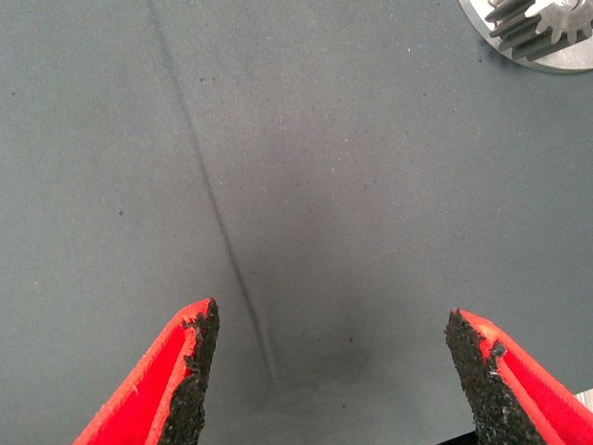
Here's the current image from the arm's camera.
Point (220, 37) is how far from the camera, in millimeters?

Close to 169 mm.

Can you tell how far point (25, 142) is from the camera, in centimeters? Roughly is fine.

Point (25, 142) sits about 16 cm away.

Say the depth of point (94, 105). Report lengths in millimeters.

Roughly 166 mm from the viewpoint.

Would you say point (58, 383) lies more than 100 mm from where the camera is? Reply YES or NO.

YES

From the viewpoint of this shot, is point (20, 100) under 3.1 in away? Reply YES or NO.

NO

